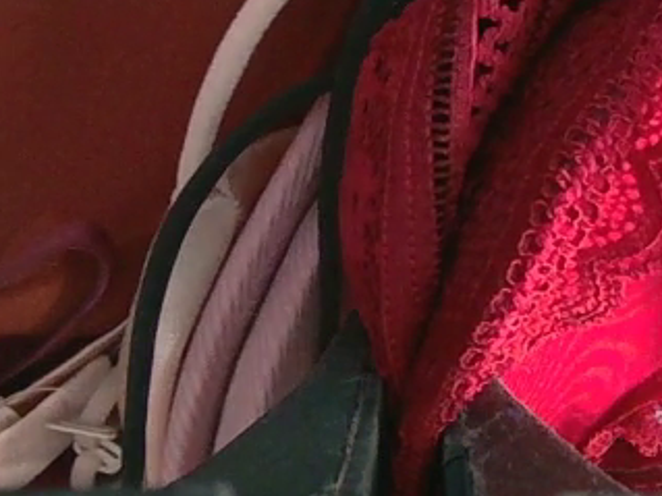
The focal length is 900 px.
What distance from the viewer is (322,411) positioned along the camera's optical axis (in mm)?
98

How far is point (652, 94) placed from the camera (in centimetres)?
9.5

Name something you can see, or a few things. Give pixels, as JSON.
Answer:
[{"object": "red lace bra", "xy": [600, 127]}]

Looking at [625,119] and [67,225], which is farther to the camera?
[67,225]

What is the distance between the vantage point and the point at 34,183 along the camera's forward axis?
0.496ft

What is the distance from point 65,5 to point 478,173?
0.08 m

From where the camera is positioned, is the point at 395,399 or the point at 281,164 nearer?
the point at 395,399

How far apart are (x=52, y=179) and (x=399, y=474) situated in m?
0.09

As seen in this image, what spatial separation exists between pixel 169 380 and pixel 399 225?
0.05 m

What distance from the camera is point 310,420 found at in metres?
0.10

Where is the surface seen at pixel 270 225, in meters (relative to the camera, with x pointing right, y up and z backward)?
(-0.008, 0.004, -0.135)

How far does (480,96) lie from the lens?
0.330 feet

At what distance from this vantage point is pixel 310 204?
13.6 cm

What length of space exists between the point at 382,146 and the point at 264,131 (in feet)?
0.13

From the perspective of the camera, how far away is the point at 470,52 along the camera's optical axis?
0.324 ft

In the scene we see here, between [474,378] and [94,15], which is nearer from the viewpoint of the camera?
[474,378]

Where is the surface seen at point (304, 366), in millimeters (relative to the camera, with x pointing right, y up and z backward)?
(-3, -17, -131)

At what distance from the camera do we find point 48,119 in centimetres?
14.9
